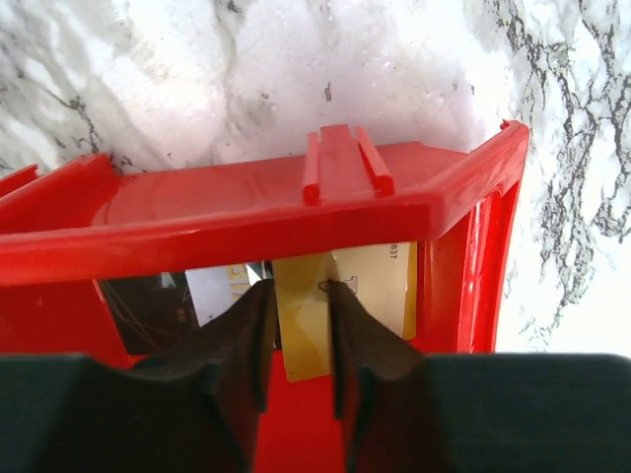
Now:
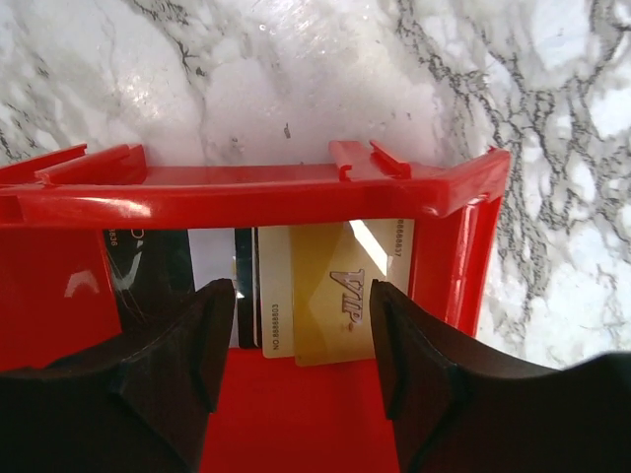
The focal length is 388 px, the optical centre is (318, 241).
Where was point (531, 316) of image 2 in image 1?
[560, 323]
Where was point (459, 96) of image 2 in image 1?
[536, 72]
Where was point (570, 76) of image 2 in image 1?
out of view
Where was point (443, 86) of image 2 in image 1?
[519, 57]
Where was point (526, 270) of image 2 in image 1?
[567, 275]
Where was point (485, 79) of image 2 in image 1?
[570, 54]
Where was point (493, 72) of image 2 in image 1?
[581, 47]
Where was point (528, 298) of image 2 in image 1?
[562, 304]
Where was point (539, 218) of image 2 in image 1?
[594, 221]
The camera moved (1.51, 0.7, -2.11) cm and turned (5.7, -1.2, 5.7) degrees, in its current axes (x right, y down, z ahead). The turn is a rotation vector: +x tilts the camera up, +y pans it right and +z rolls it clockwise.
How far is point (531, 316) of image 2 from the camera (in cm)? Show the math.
Same point in image 1: (560, 323)
Lens distortion: small
Corrected for the turn = (560, 323) rotated by (-5.7, 1.2, -5.7) degrees = (587, 340)
Shift in x = 587 - 531 = 56 px
Pixels from centre = 587 - 318 = 269 px
Depth = (focal length * move right - pixels from centre * move ahead) / shift = (388 * 1.51 - 269 * (-2.11)) / 56 = (585.88 - (-567.59)) / 56 = 1153.47 / 56 = 20.6 cm
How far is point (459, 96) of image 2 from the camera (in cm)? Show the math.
Same point in image 1: (536, 72)
Lens distortion: small
Corrected for the turn = (536, 72) rotated by (-5.7, 1.2, -5.7) degrees = (522, 94)
Shift in x = 522 - 459 = 63 px
Pixels from centre = 522 - 318 = 204 px
Depth = (focal length * move right - pixels from centre * move ahead) / shift = (388 * 1.51 - 204 * (-2.11)) / 63 = (585.88 - (-430.44)) / 63 = 1016.32 / 63 = 16.1 cm
